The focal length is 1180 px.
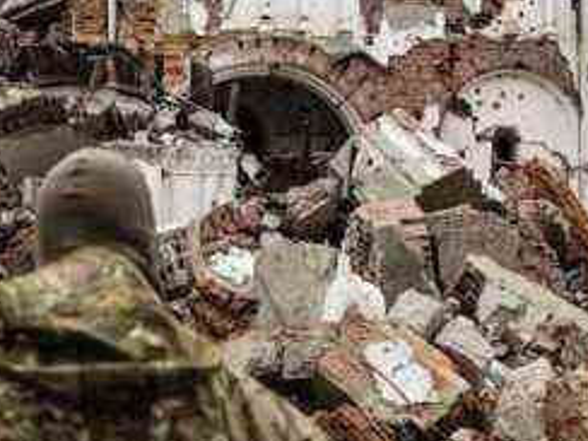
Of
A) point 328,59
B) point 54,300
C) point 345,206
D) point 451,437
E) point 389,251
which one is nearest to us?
point 54,300

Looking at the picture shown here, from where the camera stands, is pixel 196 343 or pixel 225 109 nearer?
pixel 196 343

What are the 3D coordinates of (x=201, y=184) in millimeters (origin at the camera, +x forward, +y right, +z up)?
(12616, -996, 387)

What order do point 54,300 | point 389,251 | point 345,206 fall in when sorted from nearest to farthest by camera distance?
point 54,300 < point 389,251 < point 345,206

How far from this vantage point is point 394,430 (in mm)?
7003

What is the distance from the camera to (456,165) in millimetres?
15201

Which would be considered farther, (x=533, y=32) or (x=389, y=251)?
(x=533, y=32)

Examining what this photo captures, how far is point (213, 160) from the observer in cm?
1275

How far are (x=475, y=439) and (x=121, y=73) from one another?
7610 mm

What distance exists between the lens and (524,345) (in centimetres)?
1039

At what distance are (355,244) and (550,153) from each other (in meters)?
7.31

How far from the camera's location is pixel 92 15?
16434 millimetres

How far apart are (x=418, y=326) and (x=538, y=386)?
1.97 m

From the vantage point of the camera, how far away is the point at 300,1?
1707cm

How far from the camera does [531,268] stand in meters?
12.5

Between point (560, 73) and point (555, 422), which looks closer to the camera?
point (555, 422)

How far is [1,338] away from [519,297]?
31.2 ft

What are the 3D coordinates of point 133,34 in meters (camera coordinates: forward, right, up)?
(16.12, -2.20, 2.55)

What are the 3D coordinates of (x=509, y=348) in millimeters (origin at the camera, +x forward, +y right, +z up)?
(10358, 1800, -1089)

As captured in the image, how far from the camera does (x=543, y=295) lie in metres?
11.1

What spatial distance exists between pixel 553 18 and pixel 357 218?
7450 mm

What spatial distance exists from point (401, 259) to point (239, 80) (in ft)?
22.3

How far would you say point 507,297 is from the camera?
35.6 feet
